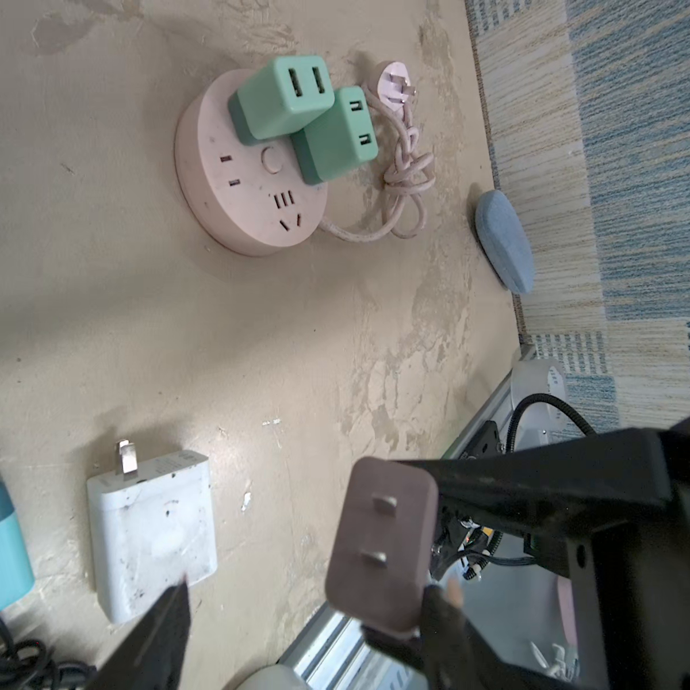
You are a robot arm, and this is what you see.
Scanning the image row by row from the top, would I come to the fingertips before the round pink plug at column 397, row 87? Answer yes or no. No.
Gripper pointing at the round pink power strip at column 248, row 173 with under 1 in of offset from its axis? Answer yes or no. no
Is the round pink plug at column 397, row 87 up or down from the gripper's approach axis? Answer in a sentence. For pointing at the round pink plug at column 397, row 87, the required vertical shift in the gripper's own frame is up.
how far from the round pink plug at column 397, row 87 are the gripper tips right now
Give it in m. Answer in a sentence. The round pink plug at column 397, row 87 sits 0.379 m from the gripper's fingertips.
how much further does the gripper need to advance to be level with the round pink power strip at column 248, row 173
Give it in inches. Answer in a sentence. The forward distance from the fingertips along the gripper's axis to the round pink power strip at column 248, row 173 is 7.2 in.
